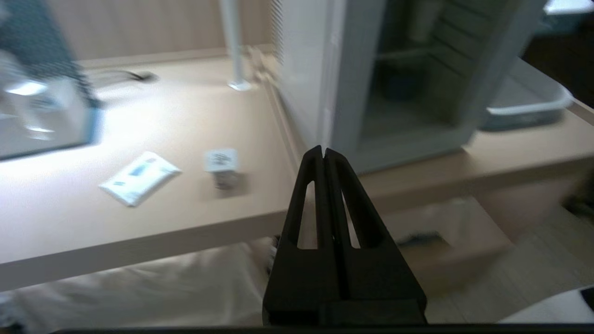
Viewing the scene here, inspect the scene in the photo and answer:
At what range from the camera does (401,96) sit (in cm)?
76.4

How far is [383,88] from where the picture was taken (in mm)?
783

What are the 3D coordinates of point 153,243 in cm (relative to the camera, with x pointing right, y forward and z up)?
(-26.9, 56.7, -13.6)

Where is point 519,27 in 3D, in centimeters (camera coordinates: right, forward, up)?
(38.9, 52.1, 25.2)

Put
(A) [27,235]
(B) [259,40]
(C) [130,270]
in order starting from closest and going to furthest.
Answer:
(A) [27,235]
(C) [130,270]
(B) [259,40]

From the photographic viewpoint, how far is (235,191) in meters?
0.626

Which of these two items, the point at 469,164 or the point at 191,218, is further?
the point at 469,164

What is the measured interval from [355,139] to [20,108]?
2.345ft

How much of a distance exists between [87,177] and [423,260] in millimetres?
1044

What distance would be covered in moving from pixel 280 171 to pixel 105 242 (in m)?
0.357

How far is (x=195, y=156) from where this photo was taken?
69.7 centimetres

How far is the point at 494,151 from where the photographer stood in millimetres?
734

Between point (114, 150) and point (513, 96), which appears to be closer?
point (114, 150)

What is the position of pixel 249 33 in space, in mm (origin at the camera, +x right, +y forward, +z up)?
(-157, 1018, 469)

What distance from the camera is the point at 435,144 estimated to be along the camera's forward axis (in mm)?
679

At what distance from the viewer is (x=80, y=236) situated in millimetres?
543

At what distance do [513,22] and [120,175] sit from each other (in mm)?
810

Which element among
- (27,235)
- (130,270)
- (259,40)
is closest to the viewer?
(27,235)

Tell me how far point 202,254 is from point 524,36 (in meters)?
0.886

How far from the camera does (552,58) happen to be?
74.93 inches

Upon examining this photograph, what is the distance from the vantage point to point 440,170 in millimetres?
684

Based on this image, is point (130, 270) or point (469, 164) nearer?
point (469, 164)

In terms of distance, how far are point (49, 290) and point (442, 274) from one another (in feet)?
4.204
